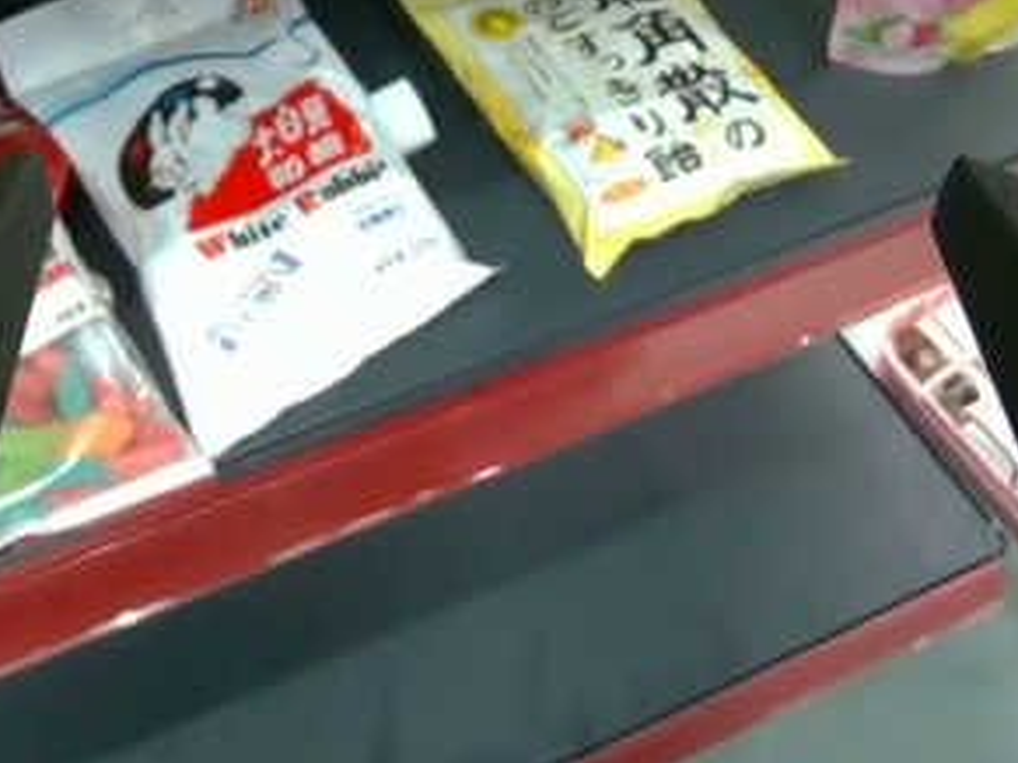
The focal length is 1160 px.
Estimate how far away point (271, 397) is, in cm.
44.2
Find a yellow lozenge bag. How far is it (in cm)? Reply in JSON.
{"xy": [631, 103], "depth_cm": 51.6}
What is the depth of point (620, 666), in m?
0.764
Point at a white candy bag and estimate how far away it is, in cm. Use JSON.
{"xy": [180, 71], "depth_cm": 50.1}
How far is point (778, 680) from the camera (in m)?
0.780
